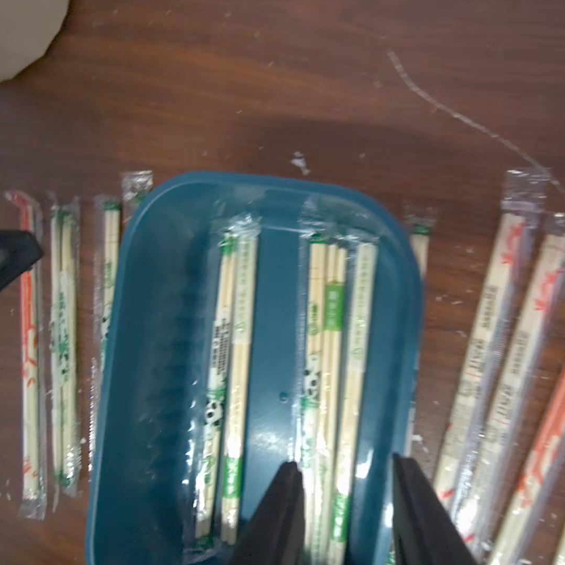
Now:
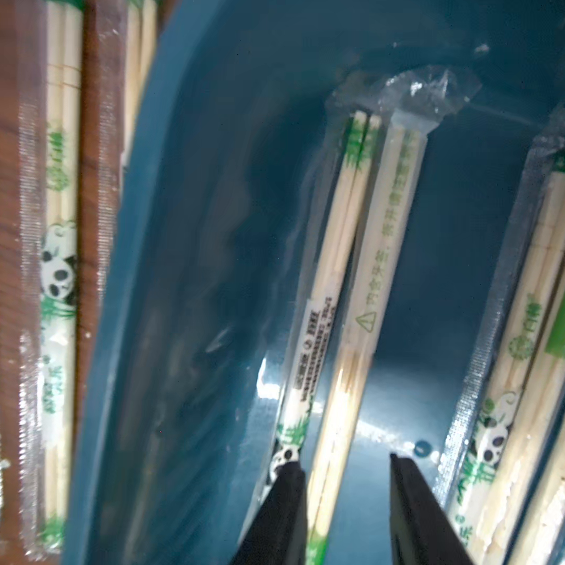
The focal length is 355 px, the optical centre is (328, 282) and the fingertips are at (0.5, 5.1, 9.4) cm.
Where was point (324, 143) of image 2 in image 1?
[211, 249]
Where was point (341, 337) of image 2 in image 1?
[233, 338]
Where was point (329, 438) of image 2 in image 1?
[234, 392]
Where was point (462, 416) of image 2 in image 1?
[297, 374]
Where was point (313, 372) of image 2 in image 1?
[221, 358]
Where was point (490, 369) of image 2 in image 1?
[304, 344]
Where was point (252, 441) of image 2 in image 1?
[198, 404]
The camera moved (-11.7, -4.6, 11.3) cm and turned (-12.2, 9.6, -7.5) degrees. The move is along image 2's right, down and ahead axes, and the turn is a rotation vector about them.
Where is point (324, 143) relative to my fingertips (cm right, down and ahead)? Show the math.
Match in image 1: (211, 249)
Lens distortion: small
Corrected for the turn = (211, 249) rotated by (12.2, -9.6, 7.5) degrees = (144, 143)
Parallax in x = 144 - 324 = -180 px
Pixels from centre = 144 - 328 = -184 px
Depth = (focal length × move right - pixels from centre × move ahead) / parallax = (355 × (-11.7) - (-184) × 11.3) / (-180) = (-4153.5 - (-2079.2)) / (-180) = -2074.3 / (-180) = 11.5 cm
Right of the camera ≈ -0.1 cm
Down from the camera ≈ -4.2 cm
Offset = (right, down, depth) - fingertips = (-0.1, -4.2, 11.5) - (0.5, 5.1, 9.4) = (-0.6, -9.3, 2.1) cm
Between the fingers? no
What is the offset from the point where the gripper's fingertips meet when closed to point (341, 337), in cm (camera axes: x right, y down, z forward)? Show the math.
Match in image 1: (233, 338)
Lens distortion: small
Corrected for the turn = (233, 338) rotated by (12.2, -9.6, 7.5) degrees = (165, 245)
Parallax in x = 165 - 341 = -176 px
Pixels from centre = 165 - 328 = -163 px
Depth = (focal length × move right - pixels from centre × move ahead) / parallax = (355 × (-11.7) - (-163) × 11.3) / (-176) = (-4153.5 - (-1841.9)) / (-176) = -2311.6 / (-176) = 13.1 cm
Right of the camera = (x - centre x) × depth / focal length = (341 - 328) × 13.1 / 355 = 0.5 cm
Down from the camera = (y - centre y) × depth / focal length = (337 - 282) × 13.1 / 355 = 2.0 cm
Offset = (right, down, depth) - fingertips = (0.5, 2.0, 13.1) - (0.5, 5.1, 9.4) = (0.0, -3.1, 3.7) cm
Between the fingers? no
